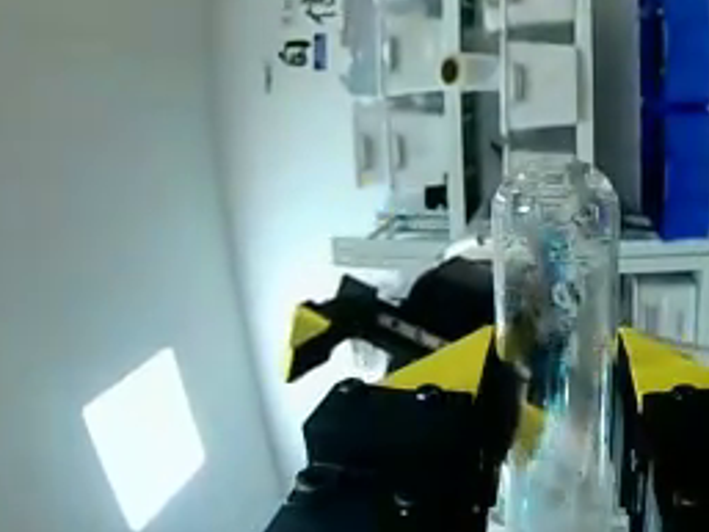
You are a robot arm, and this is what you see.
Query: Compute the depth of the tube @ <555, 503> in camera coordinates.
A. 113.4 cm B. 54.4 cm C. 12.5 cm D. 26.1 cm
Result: C
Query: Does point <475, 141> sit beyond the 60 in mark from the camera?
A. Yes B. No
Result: A
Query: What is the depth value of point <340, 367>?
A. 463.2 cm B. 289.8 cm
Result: B
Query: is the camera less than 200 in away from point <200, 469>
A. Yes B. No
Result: A
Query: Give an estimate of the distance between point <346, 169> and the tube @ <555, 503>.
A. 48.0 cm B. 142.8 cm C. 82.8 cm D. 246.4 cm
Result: D
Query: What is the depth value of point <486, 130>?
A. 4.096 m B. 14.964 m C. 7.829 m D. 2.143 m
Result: D
